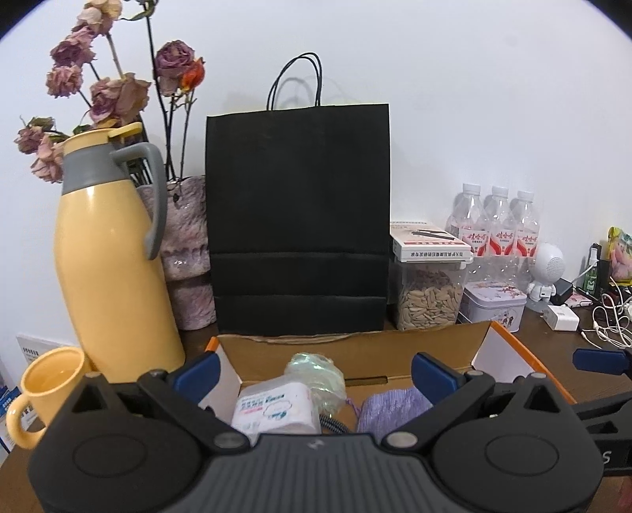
distance from the black paper bag at (298, 221) to the yellow jug at (110, 256) is roughly 23.7cm
The distance from the camera to the black paper bag at (298, 221) is 38.1cm.
The 3D distance between the spot at pixel (177, 118) and the spot at pixel (99, 212) comes to 28.8cm.
Between the spot at pixel (248, 431) and the spot at pixel (542, 385), the distance is 16.8cm.
